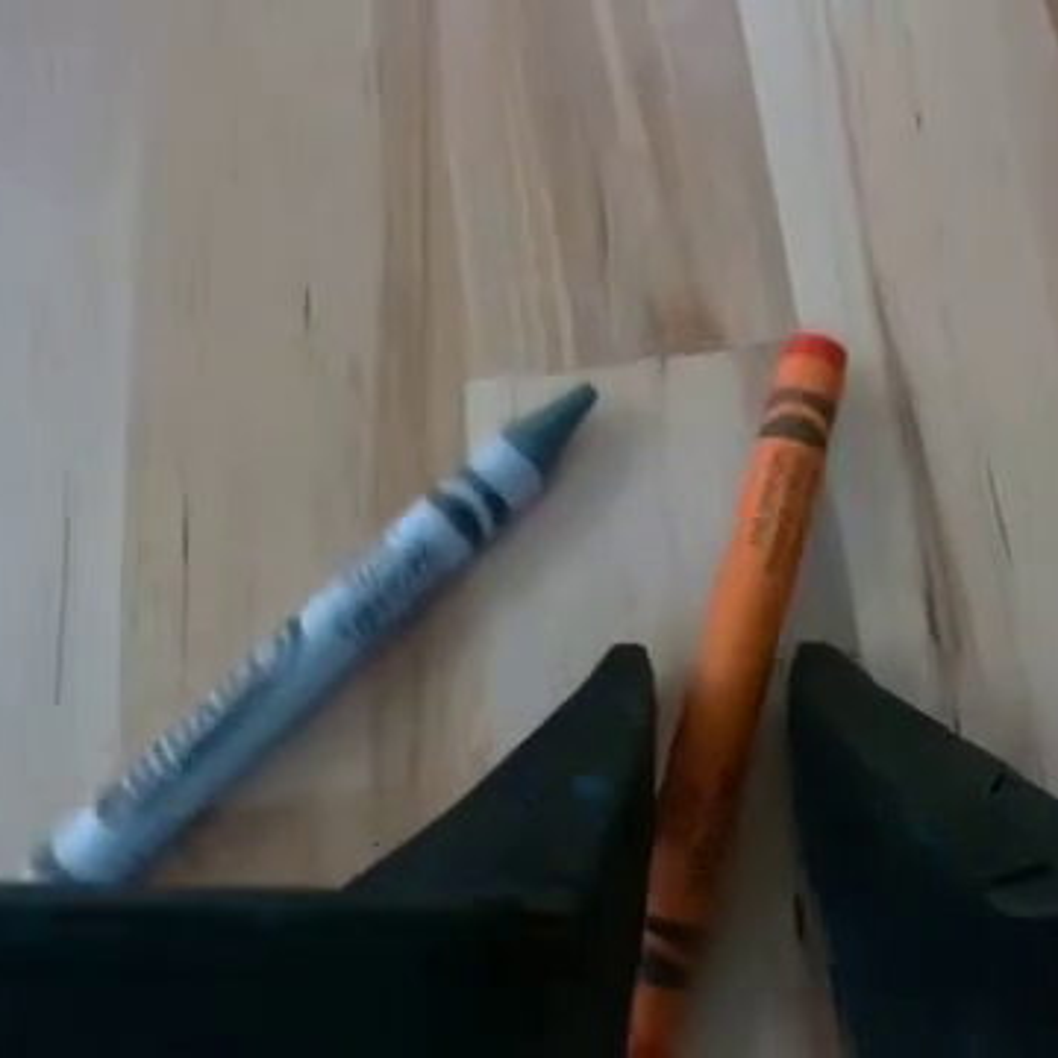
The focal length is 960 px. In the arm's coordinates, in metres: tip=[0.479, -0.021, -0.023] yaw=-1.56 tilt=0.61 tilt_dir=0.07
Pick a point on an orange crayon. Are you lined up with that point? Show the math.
Orange crayon: at (756, 559)
Spot straight below the gripper: (731, 703)
Error right in the image ≈ 0.001 m
Error up in the image ≈ 0.010 m
Image right, in the arm's axes = (cos(yaw), sin(yaw)) = (cos(-1.56), sin(-1.56)) = (0.011, -1.000)
Image up, in the arm's axes = (-sin(yaw), cos(yaw)) = (1.000, 0.011)
Move = error right × image right + error up × image up = 0.001 × (0.011, -1.000) + 0.010 × (1.000, 0.011) = (0.010, -0.001) m
Target = tip + move = (0.479, -0.021) + (0.010, -0.001) = (0.489, -0.022) m
Distance to move = √(0.010² + (-0.001)²) = 0.010 m
Lined up (within 0.02 m)? 0.010 < 0.02, so yes
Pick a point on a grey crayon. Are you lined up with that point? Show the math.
Grey crayon: at (330, 630)
Spot straight below the gripper: (731, 703)
Error right in the image ≈ -0.038 m
Error up in the image ≈ 0.004 m
Image right, in the arm's axes = (cos(yaw), sin(yaw)) = (cos(-1.56), sin(-1.56)) = (0.011, -1.000)
Image up, in the arm's axes = (-sin(yaw), cos(yaw)) = (1.000, 0.011)
Move = error right × image right + error up × image up = -0.038 × (0.011, -1.000) + 0.004 × (1.000, 0.011) = (0.004, 0.038) m
Target = tip + move = (0.479, -0.021) + (0.004, 0.038) = (0.483, 0.017) m
Distance to move = √(0.004² + 0.038²) = 0.038 m
Lined up (within 0.02 m)? 0.038 ≥ 0.02, so no
